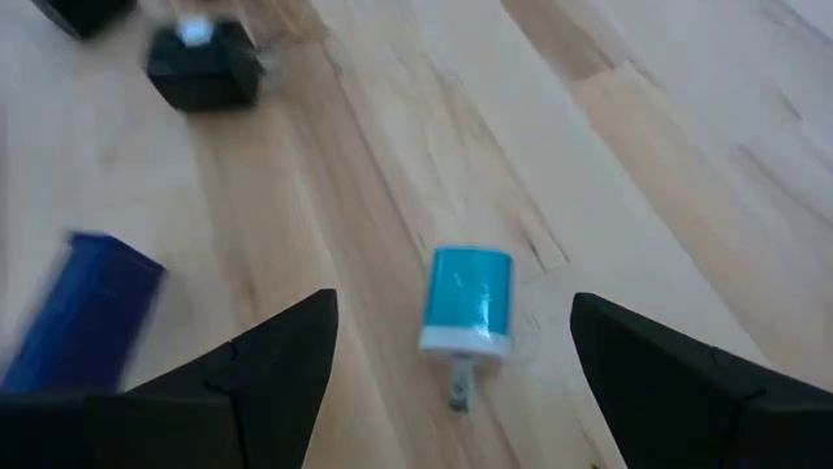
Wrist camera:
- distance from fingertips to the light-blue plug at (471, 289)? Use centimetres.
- 2.8 centimetres
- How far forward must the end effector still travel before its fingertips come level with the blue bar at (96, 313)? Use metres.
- 0.029 metres
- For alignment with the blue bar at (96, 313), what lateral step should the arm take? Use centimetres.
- Left by 12.0 centimetres
